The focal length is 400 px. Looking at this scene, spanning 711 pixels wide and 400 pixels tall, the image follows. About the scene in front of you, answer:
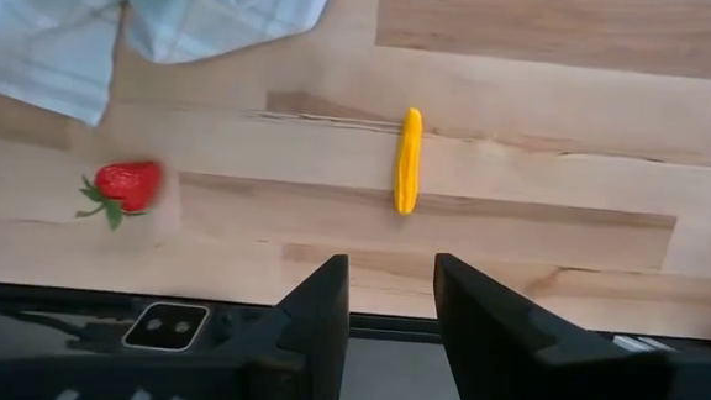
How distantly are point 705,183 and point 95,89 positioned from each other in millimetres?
395

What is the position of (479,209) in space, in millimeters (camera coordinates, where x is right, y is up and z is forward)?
(83, -6, 269)

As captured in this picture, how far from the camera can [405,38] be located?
23.8 cm

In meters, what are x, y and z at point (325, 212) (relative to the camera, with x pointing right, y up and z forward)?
(-0.020, -0.009, 0.271)

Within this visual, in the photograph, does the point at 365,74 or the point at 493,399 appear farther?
the point at 365,74

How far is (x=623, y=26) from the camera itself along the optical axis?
0.767 ft

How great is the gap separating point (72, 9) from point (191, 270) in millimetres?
174

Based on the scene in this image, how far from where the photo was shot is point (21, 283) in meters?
0.29

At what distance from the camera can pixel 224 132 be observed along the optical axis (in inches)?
10.07

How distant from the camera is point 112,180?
24.1cm

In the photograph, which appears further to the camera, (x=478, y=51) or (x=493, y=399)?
(x=478, y=51)

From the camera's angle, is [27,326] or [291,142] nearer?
[291,142]

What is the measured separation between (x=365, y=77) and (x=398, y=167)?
0.06 meters

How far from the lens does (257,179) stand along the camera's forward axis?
0.27 m

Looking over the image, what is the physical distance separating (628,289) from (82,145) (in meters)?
0.39

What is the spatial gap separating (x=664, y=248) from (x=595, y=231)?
5.3 centimetres

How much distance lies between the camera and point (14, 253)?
0.931 ft

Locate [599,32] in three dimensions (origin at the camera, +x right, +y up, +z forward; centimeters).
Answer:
(14.4, 9.9, 23.5)

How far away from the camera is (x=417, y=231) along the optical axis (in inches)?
10.82

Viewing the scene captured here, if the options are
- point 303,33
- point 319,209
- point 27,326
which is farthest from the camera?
point 27,326

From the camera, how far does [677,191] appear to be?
0.26 meters

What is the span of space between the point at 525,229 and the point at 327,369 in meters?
0.23

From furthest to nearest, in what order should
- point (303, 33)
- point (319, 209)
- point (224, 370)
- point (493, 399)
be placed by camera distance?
point (319, 209), point (303, 33), point (493, 399), point (224, 370)
